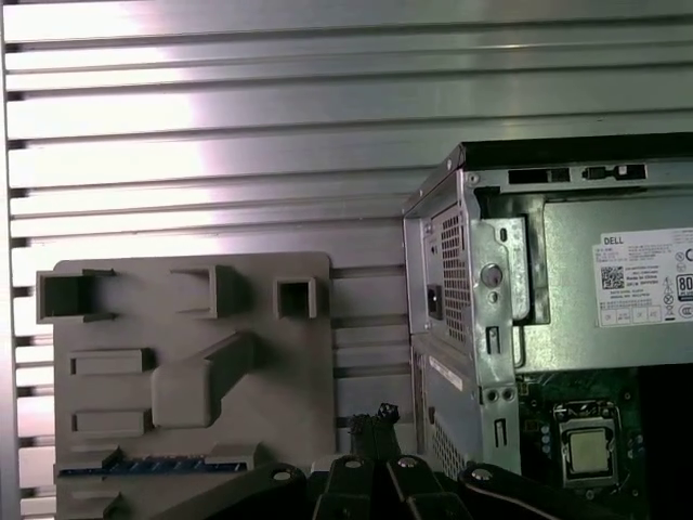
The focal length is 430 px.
The surface at (x=617, y=106) lies at roughly 359 mm from the camera.
The surface at (x=236, y=57) sits 352 mm from the camera.
The surface at (x=273, y=250) appears at a camera distance of 346 mm.
Seen from the camera, the surface at (x=64, y=115) lies at a depth of 348 mm.
The camera's distance to the surface at (x=136, y=495) comes out to 332 mm.
The distance of the surface at (x=617, y=106) from the surface at (x=186, y=50) is about 364 mm.
The camera depth at the surface at (x=186, y=50) is 352 mm.
The z-distance from the camera to the surface at (x=583, y=119) is 358 mm.
